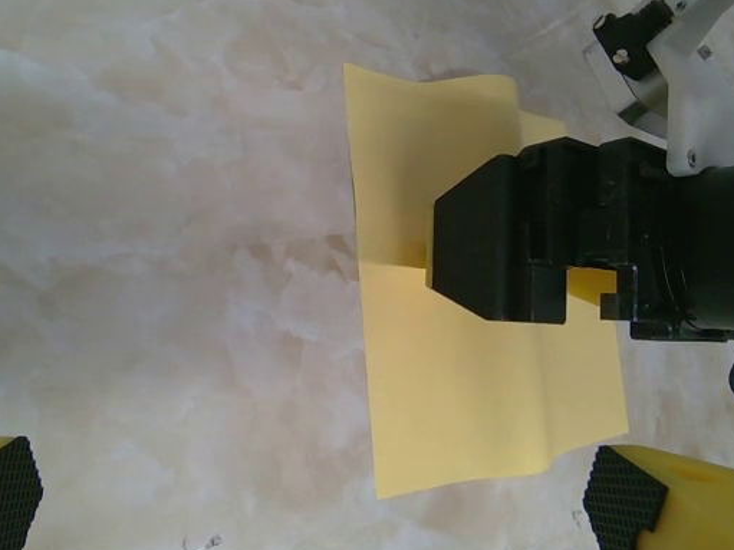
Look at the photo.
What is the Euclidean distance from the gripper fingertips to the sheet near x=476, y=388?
18.9 centimeters
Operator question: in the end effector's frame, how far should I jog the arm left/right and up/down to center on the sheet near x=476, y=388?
right by 7.7 centimeters / down by 9.7 centimeters
